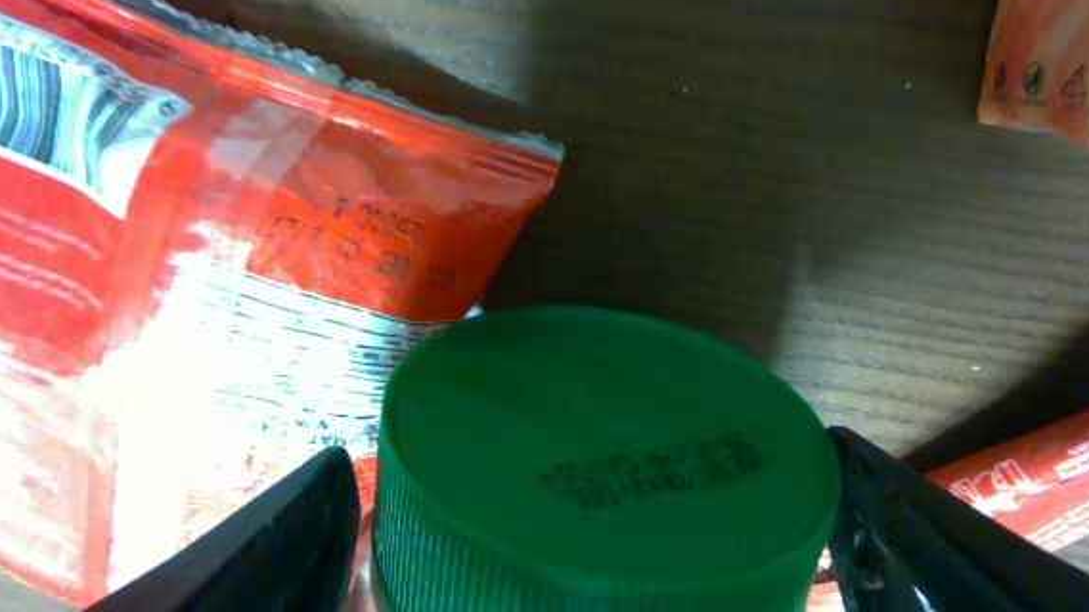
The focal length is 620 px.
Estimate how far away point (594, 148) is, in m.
0.114
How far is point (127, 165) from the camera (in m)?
0.092
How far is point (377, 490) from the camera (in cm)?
8.1
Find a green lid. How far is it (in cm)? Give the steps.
Pixel: (607, 429)
Opposite edges: (383, 459), (837, 459)
Span in the image = 837 - 383 = 454 px
Actual span ≈ 5.9 cm
Distance = focal length × actual span / span in the image = 620 × 5.9 / 454 = 8.1 cm
